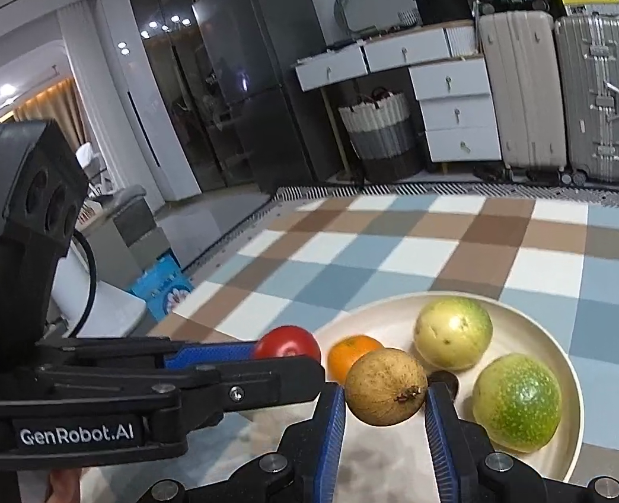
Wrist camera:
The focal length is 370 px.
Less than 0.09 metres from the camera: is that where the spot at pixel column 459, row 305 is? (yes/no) no
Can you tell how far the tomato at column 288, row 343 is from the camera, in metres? 0.154
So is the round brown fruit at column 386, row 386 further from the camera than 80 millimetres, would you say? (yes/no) yes
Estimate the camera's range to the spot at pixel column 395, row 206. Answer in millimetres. 485
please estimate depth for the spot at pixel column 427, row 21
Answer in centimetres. 136.9
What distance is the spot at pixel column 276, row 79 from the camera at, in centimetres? 190.2
